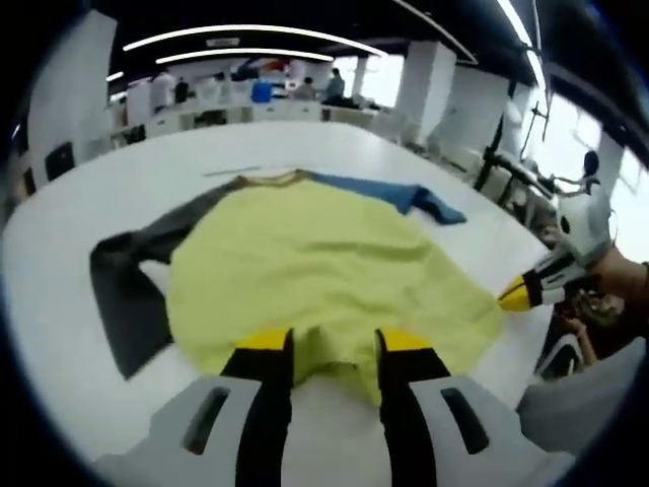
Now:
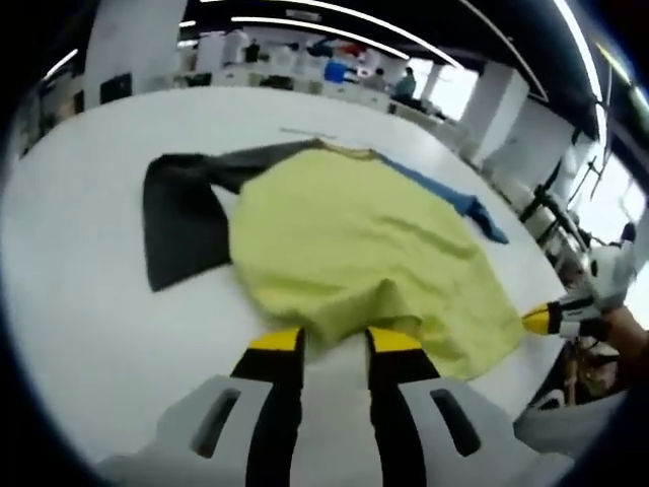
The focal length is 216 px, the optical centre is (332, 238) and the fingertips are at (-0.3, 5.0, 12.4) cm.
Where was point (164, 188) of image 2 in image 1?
[105, 276]
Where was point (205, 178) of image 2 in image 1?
[133, 259]
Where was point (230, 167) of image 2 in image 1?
[157, 237]
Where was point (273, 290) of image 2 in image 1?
[219, 357]
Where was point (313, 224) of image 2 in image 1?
[242, 277]
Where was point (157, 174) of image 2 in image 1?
[97, 262]
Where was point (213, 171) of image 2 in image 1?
[142, 247]
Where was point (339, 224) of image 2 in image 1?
[268, 268]
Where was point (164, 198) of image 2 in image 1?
[108, 286]
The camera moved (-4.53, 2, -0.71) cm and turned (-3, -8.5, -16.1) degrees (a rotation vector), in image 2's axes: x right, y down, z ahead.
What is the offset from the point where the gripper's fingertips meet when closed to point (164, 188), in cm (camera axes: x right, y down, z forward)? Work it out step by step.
Same point in image 1: (105, 276)
Lens distortion: too large to triangulate
Estimated depth ≈ 17.0 cm
Right of the camera ≈ -17.5 cm
Down from the camera ≈ -5.2 cm
From the fingertips = (right, down, depth) - fingertips = (-17.5, -5.2, 17.0) - (-0.3, 5.0, 12.4) = (-17.2, -10.2, 4.6) cm
Between the fingers? no
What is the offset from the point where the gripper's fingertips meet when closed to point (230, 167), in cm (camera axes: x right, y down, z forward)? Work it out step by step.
Same point in image 1: (157, 237)
Lens distortion: too large to triangulate
Estimated depth ≈ 23.3 cm
Right of the camera ≈ -12.4 cm
Down from the camera ≈ -8.6 cm
From the fingertips = (right, down, depth) - fingertips = (-12.4, -8.6, 23.3) - (-0.3, 5.0, 12.4) = (-12.1, -13.6, 10.9) cm
Between the fingers? no
